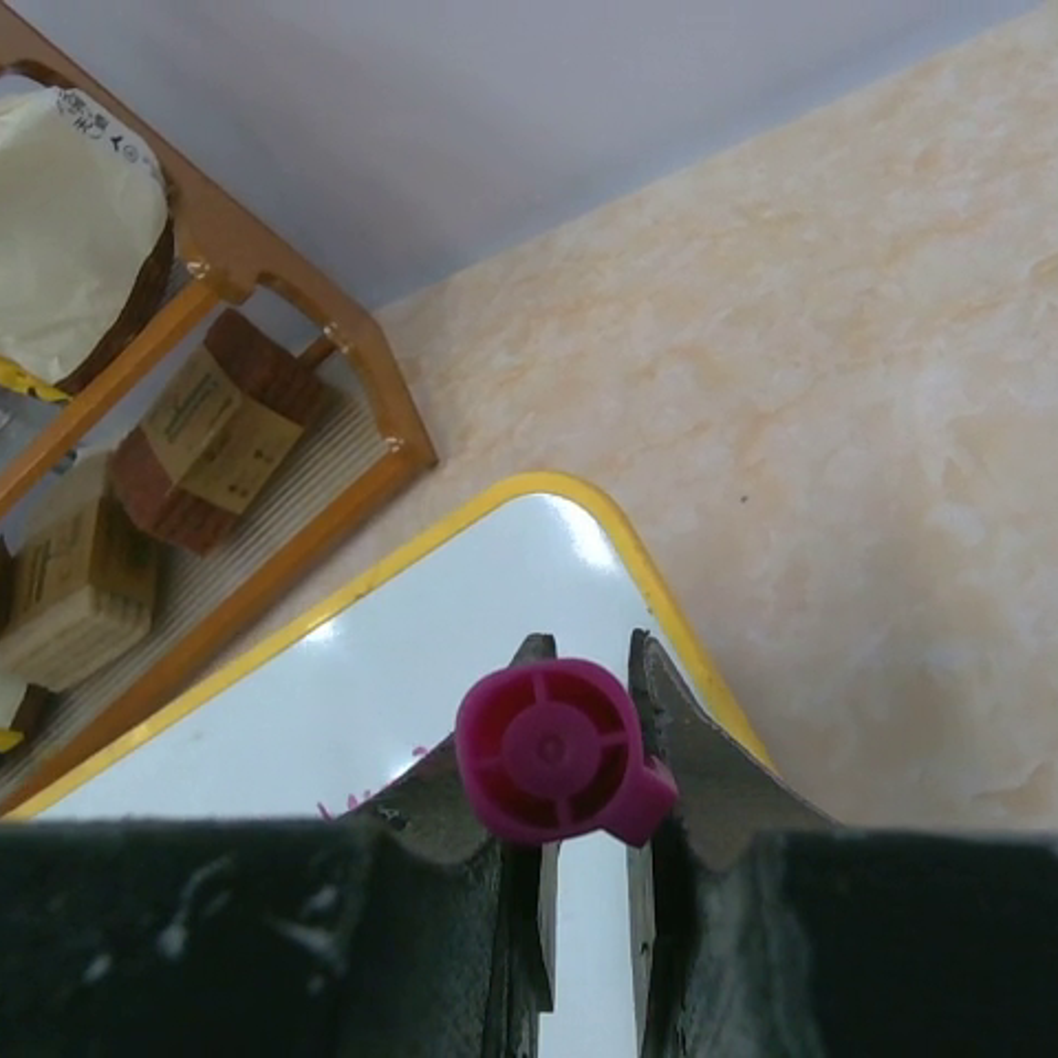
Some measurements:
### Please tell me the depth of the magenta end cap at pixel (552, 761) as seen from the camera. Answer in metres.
Approx. 0.076 m.

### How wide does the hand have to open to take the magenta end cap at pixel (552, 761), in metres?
Approx. 0.016 m.

